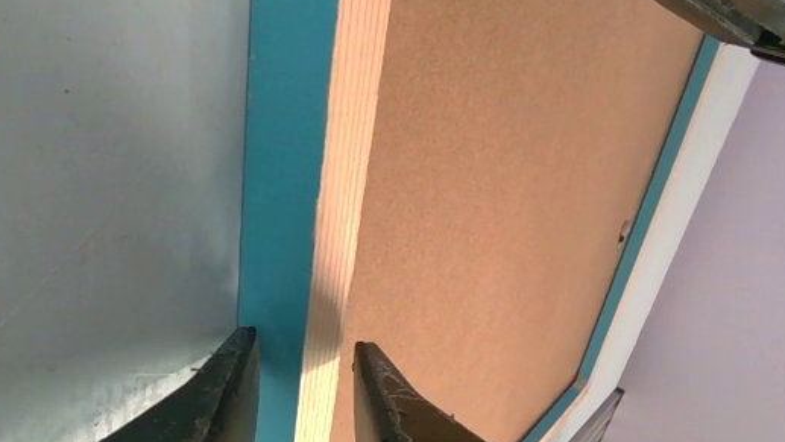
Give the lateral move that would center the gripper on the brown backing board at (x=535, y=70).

Right: 7.6 centimetres

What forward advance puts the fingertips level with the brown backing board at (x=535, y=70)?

11.0 centimetres

